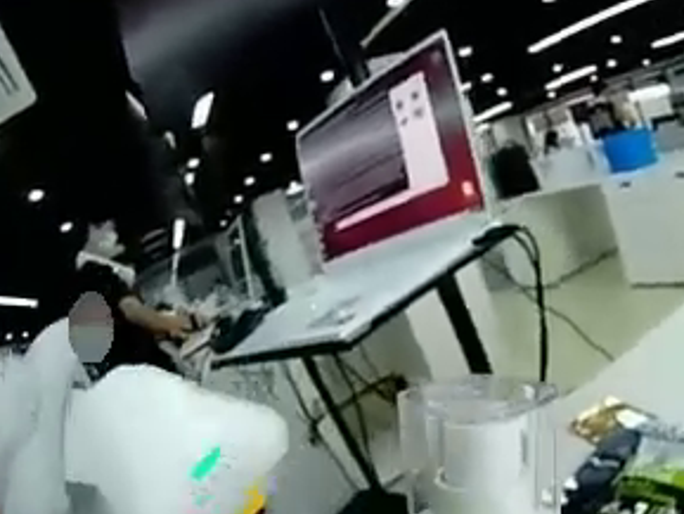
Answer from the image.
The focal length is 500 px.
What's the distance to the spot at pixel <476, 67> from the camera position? 194.2in
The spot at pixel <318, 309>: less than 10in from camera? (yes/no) no
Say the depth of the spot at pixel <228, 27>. 25.4in
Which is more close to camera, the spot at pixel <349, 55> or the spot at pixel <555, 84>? the spot at pixel <349, 55>
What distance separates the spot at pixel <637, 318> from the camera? 91.1in
